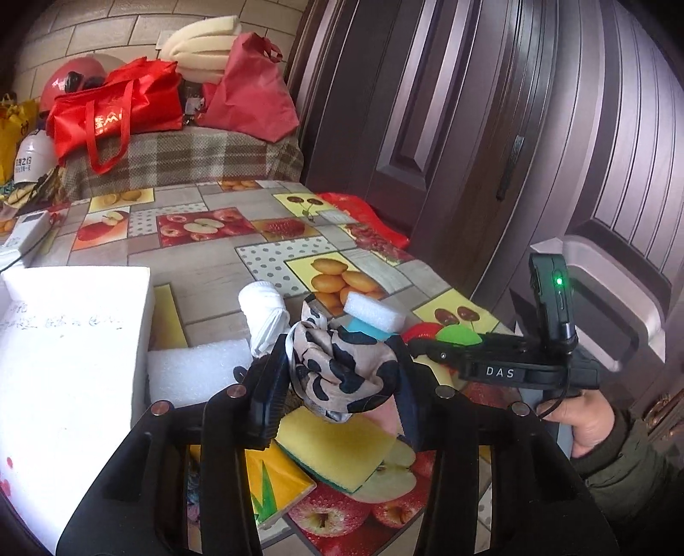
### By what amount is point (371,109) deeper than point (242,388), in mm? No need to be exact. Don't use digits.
Six hundred ninety-eight millimetres

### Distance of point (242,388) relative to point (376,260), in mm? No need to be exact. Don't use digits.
Three hundred seventy millimetres

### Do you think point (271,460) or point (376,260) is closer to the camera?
Point (271,460)

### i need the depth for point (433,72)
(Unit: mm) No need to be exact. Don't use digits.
Five hundred sixty-nine millimetres

